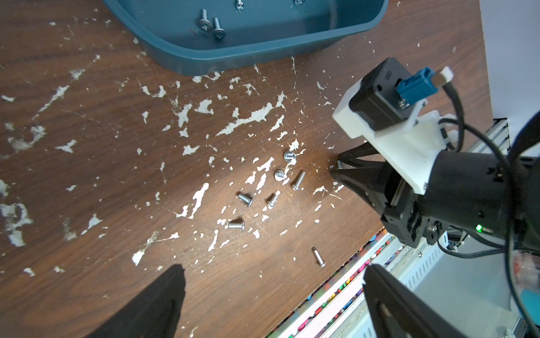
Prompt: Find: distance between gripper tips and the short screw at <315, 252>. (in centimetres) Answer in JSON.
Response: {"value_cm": 16.5}

